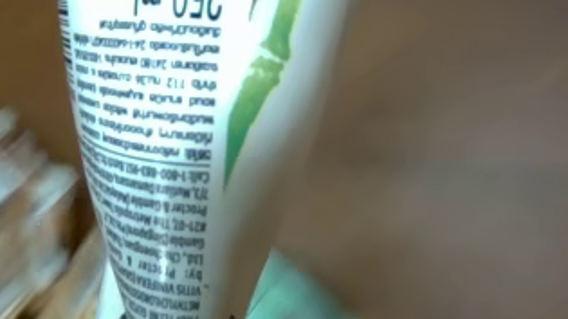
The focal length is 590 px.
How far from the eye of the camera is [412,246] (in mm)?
339

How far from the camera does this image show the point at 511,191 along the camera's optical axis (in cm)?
33.7

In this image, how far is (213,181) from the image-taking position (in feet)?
0.23

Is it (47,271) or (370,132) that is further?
(370,132)

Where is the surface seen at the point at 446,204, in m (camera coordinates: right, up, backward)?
(0.086, -0.024, -0.340)

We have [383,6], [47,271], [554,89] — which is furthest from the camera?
[383,6]

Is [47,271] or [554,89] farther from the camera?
[554,89]

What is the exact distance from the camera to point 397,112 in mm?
353

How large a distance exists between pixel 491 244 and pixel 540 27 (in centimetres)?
12.3

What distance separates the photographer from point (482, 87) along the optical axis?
349 mm

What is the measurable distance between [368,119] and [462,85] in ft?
0.18

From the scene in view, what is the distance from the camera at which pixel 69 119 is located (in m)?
0.39

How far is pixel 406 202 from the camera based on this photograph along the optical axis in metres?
0.34

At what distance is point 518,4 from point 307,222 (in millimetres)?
171

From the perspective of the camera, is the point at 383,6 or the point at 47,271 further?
the point at 383,6

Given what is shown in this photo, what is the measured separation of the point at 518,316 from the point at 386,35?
0.551 feet

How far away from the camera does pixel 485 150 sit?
34.2 cm

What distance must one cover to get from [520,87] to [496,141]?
3.3 cm

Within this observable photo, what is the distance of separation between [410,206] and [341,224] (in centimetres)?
3.8

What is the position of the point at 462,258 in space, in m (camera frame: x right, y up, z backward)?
(0.092, -0.052, -0.334)

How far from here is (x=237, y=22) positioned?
63mm

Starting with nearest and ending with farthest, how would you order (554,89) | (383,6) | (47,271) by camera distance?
(47,271), (554,89), (383,6)

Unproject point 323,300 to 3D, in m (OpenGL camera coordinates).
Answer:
(0.020, -0.078, -0.340)
